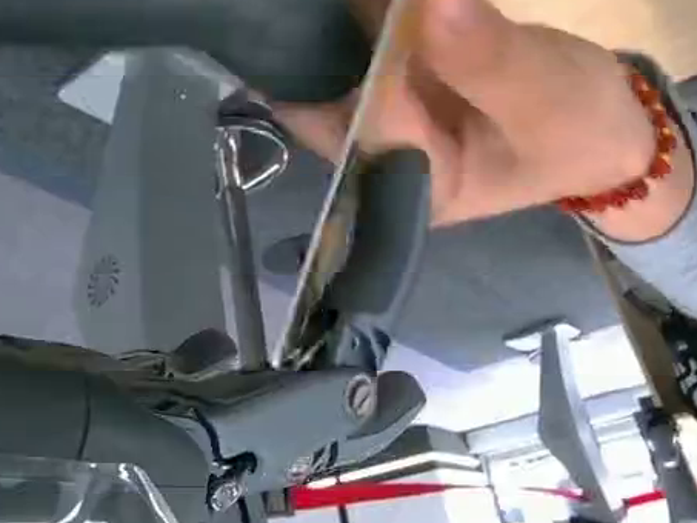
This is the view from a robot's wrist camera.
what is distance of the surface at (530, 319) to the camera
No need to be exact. Around 3.3m
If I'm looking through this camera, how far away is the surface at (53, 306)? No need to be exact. Around 2.4m
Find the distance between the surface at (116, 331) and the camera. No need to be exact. Around 1.1m
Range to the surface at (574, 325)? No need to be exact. Around 3.5m
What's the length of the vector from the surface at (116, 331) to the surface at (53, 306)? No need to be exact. Around 1.4m
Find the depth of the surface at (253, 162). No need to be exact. Around 1.7m
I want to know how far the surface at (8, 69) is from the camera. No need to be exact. Around 1.3m
